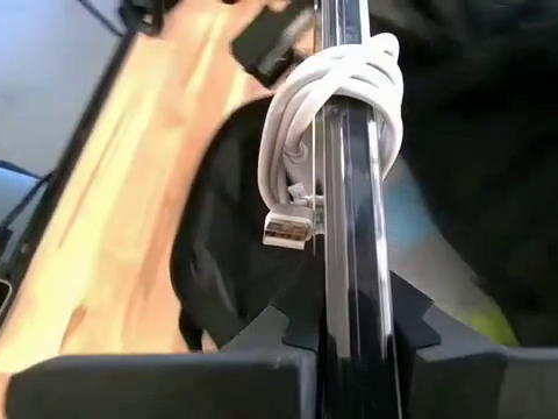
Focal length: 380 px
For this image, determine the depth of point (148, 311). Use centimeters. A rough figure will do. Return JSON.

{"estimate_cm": 31}

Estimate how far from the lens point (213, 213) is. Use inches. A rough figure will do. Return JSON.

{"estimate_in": 14}

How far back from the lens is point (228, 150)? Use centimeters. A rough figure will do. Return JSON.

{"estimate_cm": 38}

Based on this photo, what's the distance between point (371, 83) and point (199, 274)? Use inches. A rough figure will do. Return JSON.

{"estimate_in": 11}

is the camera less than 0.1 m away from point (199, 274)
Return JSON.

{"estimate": false}

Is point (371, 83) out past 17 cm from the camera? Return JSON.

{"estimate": false}

